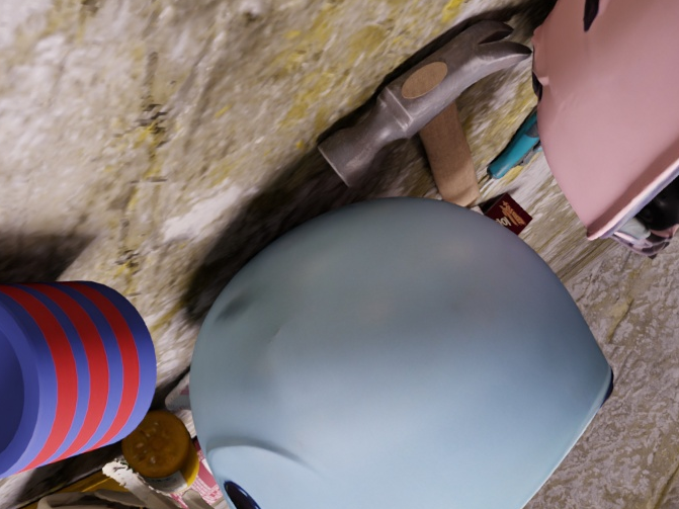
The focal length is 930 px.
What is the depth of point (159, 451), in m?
0.774
